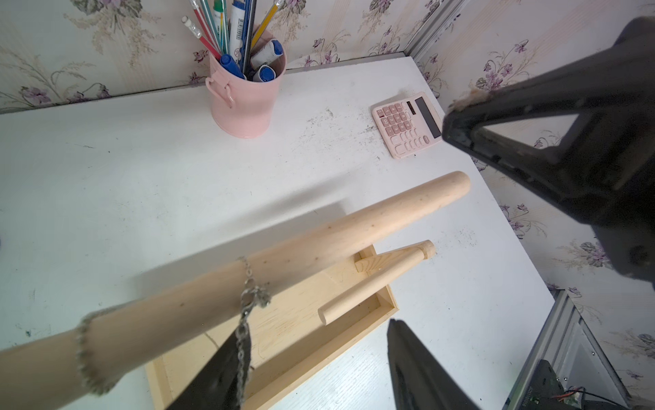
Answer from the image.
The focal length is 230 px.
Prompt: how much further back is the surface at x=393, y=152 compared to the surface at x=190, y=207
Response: Around 17.4 cm

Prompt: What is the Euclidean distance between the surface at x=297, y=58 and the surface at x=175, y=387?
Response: Around 52.8 cm

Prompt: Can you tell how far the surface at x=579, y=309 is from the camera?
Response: Around 59.5 cm

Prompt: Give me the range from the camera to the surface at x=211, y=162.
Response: Around 33.7 cm

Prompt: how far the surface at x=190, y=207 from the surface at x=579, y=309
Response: Around 92.7 cm

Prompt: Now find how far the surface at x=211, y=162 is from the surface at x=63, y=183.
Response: Around 15.7 cm

